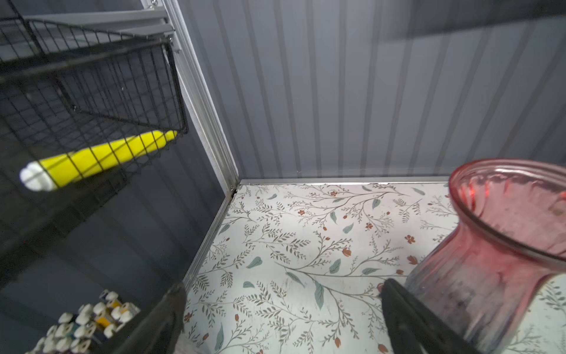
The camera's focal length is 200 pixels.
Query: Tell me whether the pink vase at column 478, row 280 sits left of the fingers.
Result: no
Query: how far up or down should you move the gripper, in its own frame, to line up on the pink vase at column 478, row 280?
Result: 62 mm down
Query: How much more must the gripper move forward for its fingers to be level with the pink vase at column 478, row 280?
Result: 50 mm
